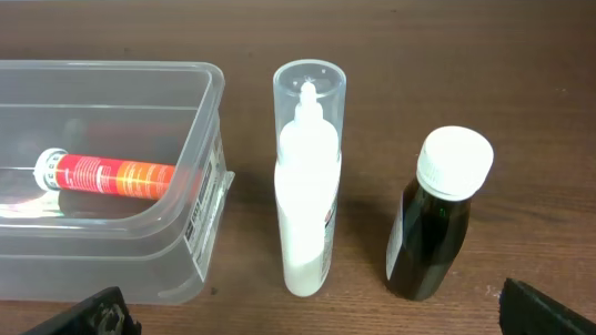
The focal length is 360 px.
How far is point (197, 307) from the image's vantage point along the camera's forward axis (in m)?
0.223

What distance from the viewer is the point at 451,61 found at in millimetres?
424

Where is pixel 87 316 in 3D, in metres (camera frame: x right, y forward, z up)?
(-0.044, 0.074, -0.031)

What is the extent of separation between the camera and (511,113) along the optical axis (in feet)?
1.157

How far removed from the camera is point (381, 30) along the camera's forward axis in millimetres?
483

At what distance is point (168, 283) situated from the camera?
20.2cm

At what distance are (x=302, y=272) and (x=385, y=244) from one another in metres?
0.076

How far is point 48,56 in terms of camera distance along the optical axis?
45.7cm

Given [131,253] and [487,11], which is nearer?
[131,253]

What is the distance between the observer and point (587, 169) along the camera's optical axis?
0.299 m

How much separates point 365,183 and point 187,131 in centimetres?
14.6

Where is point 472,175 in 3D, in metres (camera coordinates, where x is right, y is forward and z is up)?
(0.074, 0.152, -0.004)

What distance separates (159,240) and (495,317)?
137 mm

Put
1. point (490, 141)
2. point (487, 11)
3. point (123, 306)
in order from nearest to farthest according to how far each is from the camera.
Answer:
1. point (123, 306)
2. point (490, 141)
3. point (487, 11)

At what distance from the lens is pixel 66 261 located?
0.180m

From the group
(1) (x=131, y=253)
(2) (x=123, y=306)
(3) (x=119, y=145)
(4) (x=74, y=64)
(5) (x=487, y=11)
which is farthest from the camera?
(5) (x=487, y=11)

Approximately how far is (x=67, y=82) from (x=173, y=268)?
0.155 m

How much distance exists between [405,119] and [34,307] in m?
0.329

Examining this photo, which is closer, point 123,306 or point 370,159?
point 123,306

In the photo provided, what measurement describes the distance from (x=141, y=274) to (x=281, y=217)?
8.2 centimetres

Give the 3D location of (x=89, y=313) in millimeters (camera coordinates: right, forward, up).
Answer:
(-44, 75, -31)

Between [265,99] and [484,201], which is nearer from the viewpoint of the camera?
[484,201]

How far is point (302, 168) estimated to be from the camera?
15.3 centimetres
